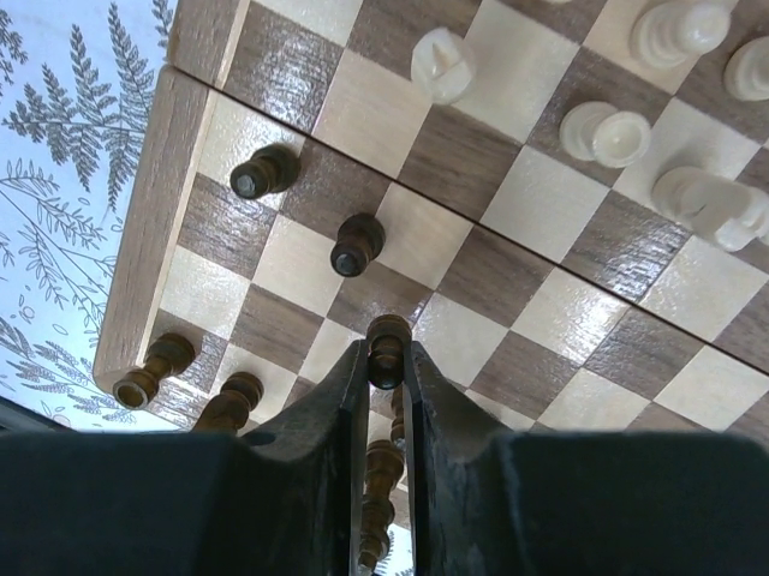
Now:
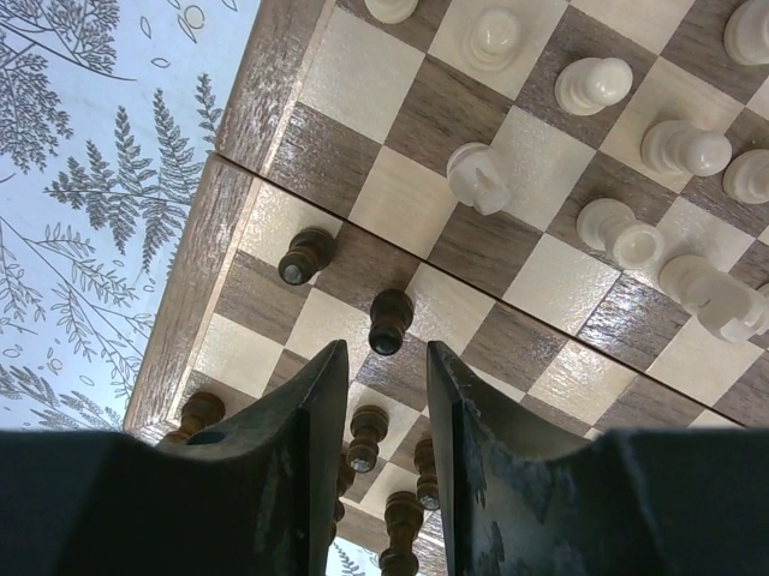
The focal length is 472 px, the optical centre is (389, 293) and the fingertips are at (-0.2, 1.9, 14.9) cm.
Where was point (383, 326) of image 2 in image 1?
[346, 246]
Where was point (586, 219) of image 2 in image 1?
[569, 124]
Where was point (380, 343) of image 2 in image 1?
[341, 263]
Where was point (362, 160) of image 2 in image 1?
[323, 66]
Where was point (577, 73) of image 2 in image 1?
out of view
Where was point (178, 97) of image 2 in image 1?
[134, 13]
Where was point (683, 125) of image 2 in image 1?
[676, 4]
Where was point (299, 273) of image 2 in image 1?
[253, 184]
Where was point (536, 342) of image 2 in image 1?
[518, 271]
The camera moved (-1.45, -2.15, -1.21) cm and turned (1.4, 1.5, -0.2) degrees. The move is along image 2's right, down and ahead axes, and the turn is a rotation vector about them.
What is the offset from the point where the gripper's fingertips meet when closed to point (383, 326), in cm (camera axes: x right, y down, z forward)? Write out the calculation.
In image 1: (346, 246)
Lens distortion: small
Without the rotation = (346, 246) rotated by (-1.4, -1.5, 0.2) degrees = (334, 257)
Parallax in y = 257 − 326 = -69 px
Pixels from centre = 257 − 293 = -36 px
Depth = (focal length × move down − pixels from centre × move ahead) ÷ parallax = (472 × (-2.15) − (-36) × (-1.21)) ÷ (-69) = (-1014.8 − 43.56) ÷ (-69) = -1058.36 ÷ (-69) = 15.3 cm
Right of the camera = (x − centre x) × depth ÷ focal length = (383 − 389) × 15.3 ÷ 472 = -0.2 cm
Down from the camera = (y − centre y) × depth ÷ focal length = (326 − 293) × 15.3 ÷ 472 = 1.1 cm
From the fingertips = (right, down, depth) − fingertips = (-0.2, 1.1, 15.3) − (-0.2, 1.9, 14.9) = (0.0, -0.8, 0.4) cm
Would closing now pinch that exact spot? maybe
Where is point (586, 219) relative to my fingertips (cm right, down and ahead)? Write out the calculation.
In image 1: (569, 124)
Lens distortion: small
Without the rotation = (569, 124) rotated by (-1.4, -1.5, 0.2) degrees = (554, 139)
Parallax in y = 139 − 219 = -80 px
Pixels from centre = 139 − 293 = -154 px
Depth = (focal length × move down − pixels from centre × move ahead) ÷ parallax = (472 × (-2.15) − (-154) × (-1.21)) ÷ (-80) = (-1014.8 − 186.34) ÷ (-80) = -1201.14 ÷ (-80) = 15.0 cm
Right of the camera = (x − centre x) × depth ÷ focal length = (586 − 389) × 15.0 ÷ 472 = 6.3 cm
Down from the camera = (y − centre y) × depth ÷ focal length = (219 − 293) × 15.0 ÷ 472 = -2.4 cm
From the fingertips = (right, down, depth) − fingertips = (6.3, -2.4, 15.0) − (-0.2, 1.9, 14.9) = (6.5, -4.3, 0.1) cm
Would closing now pinch that exact spot? no
